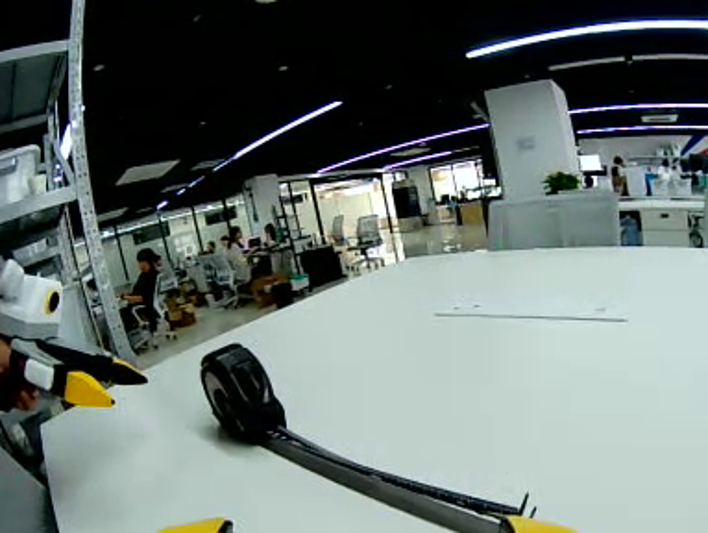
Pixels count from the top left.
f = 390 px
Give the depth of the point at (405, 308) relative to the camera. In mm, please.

680 mm

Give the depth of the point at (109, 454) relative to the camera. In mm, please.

344 mm

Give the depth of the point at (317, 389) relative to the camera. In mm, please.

418 mm

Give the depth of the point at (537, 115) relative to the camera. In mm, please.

4667 mm

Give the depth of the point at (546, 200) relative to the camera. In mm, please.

1075 mm

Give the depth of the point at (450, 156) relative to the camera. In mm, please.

5209 mm

